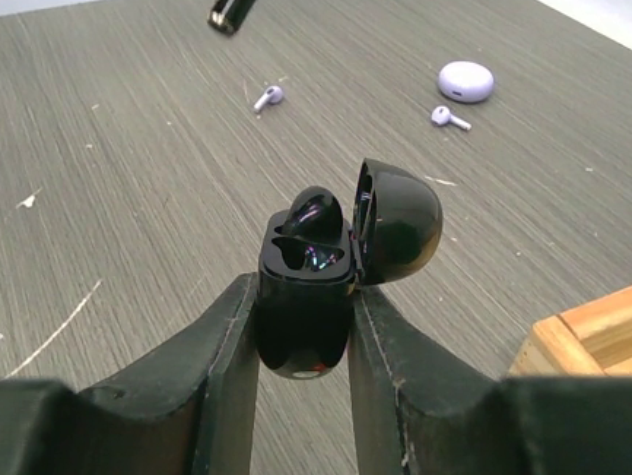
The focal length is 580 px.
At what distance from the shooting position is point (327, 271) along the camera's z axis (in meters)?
0.114

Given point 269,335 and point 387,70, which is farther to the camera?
point 387,70

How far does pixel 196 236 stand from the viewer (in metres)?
0.372

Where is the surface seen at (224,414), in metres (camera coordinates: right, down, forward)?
(-0.014, 0.027, 0.087)

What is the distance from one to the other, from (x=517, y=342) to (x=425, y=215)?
0.236 meters

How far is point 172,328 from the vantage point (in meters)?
0.321

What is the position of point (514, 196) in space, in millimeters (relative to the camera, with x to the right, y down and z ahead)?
(144, -30, 416)

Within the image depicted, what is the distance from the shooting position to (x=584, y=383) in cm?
3.4

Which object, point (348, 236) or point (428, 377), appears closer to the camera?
point (428, 377)

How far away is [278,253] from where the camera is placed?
118 mm

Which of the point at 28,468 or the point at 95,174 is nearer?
the point at 28,468

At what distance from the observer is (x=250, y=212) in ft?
1.281

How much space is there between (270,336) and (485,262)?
277mm

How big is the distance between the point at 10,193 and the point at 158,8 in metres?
0.317

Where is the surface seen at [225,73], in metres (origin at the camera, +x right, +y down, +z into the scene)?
(-0.083, -0.150, 0.521)

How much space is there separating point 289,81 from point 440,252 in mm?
234

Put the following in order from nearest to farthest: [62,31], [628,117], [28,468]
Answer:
[28,468] → [628,117] → [62,31]

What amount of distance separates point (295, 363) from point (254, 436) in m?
0.176

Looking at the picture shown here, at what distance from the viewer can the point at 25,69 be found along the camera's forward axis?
1.678 ft

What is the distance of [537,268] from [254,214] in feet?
0.617

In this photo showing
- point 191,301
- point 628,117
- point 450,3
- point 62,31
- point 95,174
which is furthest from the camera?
point 450,3

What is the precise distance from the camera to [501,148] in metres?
0.459

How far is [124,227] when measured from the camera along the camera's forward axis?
374 millimetres
